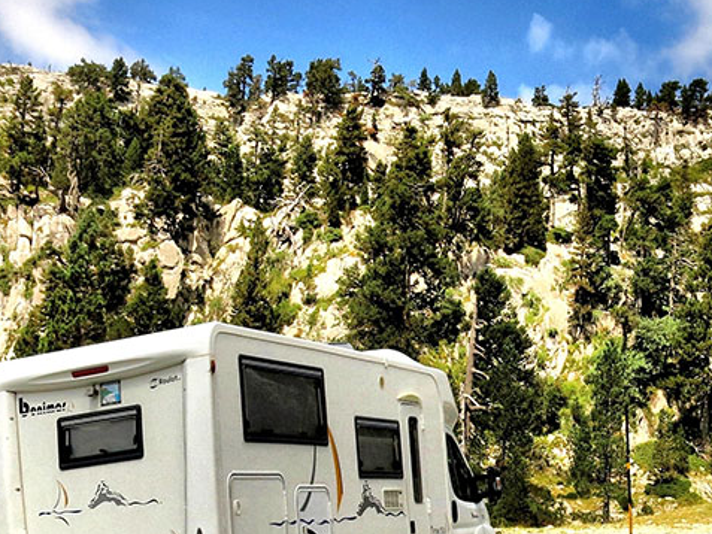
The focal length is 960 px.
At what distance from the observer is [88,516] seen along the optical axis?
31.5 ft

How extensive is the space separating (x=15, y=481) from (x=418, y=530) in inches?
198

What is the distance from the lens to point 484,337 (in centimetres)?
6143

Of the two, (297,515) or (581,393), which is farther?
(581,393)

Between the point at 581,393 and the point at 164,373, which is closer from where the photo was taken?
the point at 164,373

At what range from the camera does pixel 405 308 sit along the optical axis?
6118 cm

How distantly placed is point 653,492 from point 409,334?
18250mm

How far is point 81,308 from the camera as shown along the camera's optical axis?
5882 cm

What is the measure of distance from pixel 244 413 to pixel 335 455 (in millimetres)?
1692

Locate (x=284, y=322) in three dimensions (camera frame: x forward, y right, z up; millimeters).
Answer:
(78348, -5611, -4602)

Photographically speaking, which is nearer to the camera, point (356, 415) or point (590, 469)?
point (356, 415)

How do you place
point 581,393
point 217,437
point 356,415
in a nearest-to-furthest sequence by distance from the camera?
1. point 217,437
2. point 356,415
3. point 581,393

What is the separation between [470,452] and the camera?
5501 centimetres

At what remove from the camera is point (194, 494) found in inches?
356

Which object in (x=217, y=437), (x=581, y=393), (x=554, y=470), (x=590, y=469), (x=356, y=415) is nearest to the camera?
(x=217, y=437)

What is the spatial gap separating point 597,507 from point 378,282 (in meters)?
19.8

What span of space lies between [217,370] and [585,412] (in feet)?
205

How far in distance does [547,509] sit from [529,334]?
3590 centimetres

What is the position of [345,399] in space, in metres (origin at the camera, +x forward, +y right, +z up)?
(11.22, -0.11, -1.55)

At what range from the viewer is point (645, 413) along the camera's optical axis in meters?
72.4

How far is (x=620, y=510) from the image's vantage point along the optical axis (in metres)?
47.4

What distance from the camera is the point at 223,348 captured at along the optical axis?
372 inches

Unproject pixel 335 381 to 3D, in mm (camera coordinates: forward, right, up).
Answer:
(11070, -227, -1320)
